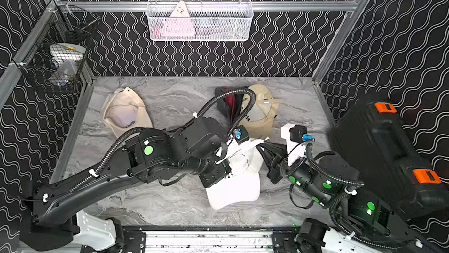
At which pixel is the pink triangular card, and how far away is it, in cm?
(176, 27), 89.4 cm
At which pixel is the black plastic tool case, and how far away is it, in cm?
(373, 141), 75.6 cm
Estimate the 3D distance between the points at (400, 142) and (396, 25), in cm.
38.5
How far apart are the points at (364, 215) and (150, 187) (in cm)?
65.1
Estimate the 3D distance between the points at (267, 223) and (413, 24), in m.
0.775
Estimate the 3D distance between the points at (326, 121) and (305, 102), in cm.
12.7
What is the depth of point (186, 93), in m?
1.166
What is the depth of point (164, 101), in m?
1.141
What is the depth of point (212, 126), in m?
0.429
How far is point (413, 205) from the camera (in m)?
0.612
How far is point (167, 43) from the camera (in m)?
1.126
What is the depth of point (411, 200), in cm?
61.8
